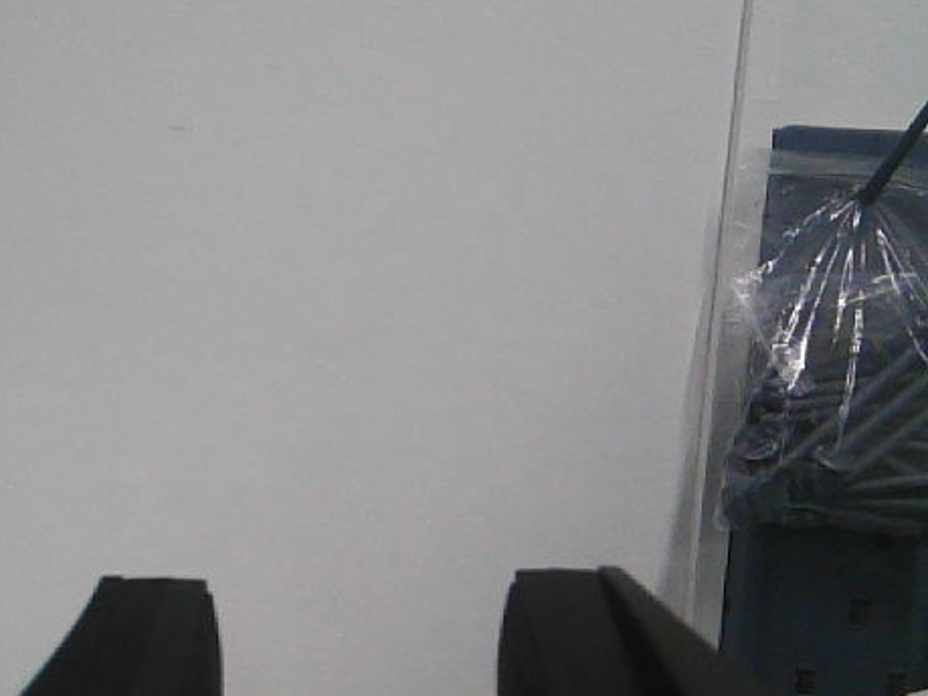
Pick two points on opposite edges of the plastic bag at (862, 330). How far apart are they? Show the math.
Real size ≈ 22.5 cm
Edge pixels: (845, 526), (874, 200)
Size in the image = sqrt((874 - 845)^2 + (526 - 200)^2) = 327 px
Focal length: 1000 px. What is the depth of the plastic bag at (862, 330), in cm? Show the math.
Distance = focal length * real size / size in the image = 1000 * 22.5 / 327 = 68.8 cm
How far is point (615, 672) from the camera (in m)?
0.09
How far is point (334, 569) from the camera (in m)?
0.76
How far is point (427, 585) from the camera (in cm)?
76.7
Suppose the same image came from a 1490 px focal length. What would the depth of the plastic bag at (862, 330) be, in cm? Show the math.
Distance = focal length * real size / size in the image = 1490 * 22.5 / 327 = 102.5 cm
